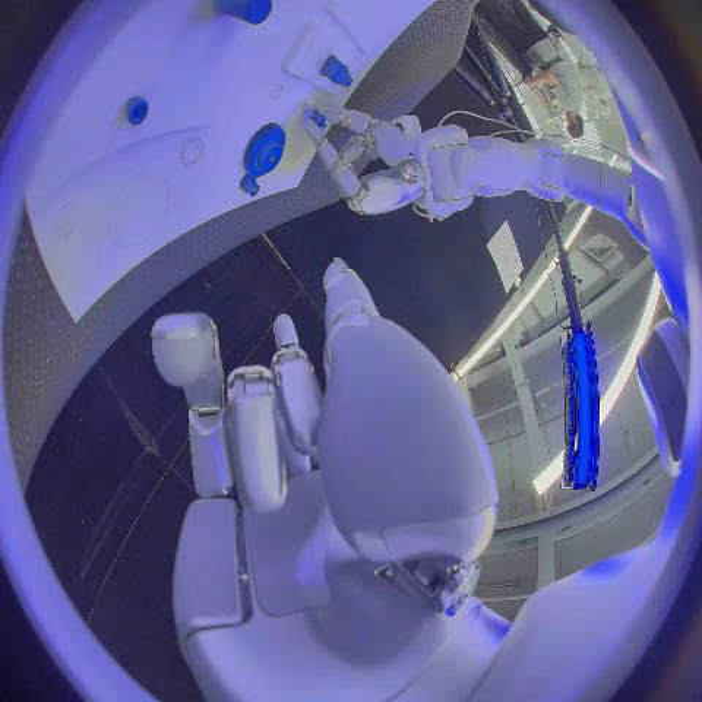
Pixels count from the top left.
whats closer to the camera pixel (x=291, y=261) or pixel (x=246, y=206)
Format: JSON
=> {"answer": "pixel (x=246, y=206)"}
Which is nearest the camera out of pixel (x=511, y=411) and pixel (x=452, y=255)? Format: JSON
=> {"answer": "pixel (x=452, y=255)"}
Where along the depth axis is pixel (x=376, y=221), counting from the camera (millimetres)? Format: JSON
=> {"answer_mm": 902}
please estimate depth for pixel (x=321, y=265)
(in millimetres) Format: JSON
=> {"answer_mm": 1000}
